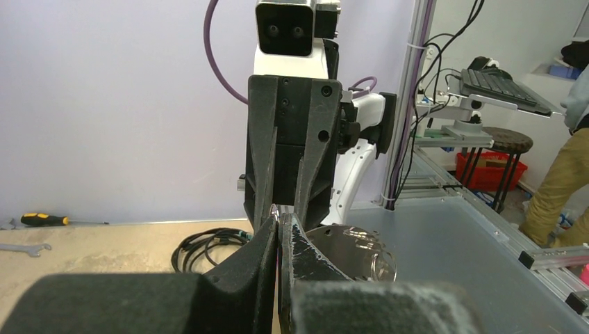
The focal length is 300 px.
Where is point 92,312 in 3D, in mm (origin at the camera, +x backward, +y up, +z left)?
(-31, -15, 21)

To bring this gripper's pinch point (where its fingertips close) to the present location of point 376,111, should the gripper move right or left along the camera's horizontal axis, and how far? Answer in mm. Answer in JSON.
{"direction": "right", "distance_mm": 147}

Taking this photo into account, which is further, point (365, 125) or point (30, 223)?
point (30, 223)

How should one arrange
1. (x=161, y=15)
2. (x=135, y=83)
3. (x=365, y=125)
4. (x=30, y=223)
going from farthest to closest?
1. (x=30, y=223)
2. (x=135, y=83)
3. (x=161, y=15)
4. (x=365, y=125)

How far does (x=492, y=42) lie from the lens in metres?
2.38

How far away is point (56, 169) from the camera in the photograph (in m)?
0.70

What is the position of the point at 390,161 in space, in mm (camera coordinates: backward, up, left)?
(-777, 22, -236)

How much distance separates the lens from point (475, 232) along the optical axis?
750 millimetres

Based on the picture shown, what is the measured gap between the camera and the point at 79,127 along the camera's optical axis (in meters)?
0.66

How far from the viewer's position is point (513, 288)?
58.8cm

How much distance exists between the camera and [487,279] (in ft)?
1.99

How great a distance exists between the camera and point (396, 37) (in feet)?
2.18

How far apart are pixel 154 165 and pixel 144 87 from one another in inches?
7.39

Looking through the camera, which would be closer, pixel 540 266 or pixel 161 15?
pixel 161 15

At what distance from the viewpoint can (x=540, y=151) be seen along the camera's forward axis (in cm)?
255.4

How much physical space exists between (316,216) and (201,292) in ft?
0.59

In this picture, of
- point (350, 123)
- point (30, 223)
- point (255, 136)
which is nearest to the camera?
point (255, 136)

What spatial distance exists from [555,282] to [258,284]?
31.08 inches

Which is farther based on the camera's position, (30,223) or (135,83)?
(30,223)

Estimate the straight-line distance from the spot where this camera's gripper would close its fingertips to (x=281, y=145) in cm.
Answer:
9.2

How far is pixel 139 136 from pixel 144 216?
0.735ft

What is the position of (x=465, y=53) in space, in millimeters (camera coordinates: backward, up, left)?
(-2382, 935, -1336)

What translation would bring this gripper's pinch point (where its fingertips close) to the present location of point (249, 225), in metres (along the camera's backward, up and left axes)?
(-0.616, -0.118, 0.120)

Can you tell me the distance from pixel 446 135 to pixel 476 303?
96.2cm

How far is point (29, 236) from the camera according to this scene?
0.67 metres

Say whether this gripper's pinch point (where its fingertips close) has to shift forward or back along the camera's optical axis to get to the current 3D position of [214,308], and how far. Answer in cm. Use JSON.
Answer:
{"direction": "back", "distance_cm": 10.7}

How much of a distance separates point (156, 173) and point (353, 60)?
0.54m
